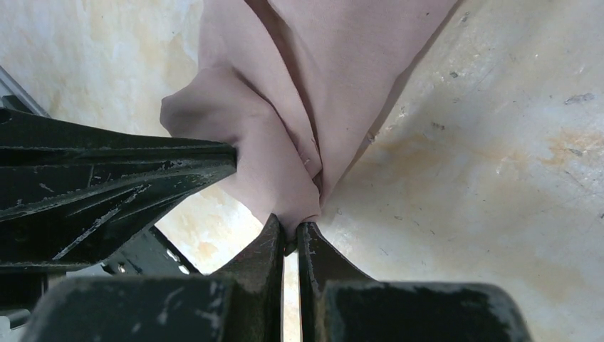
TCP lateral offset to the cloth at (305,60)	right: 0.005 m
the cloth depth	0.127 m
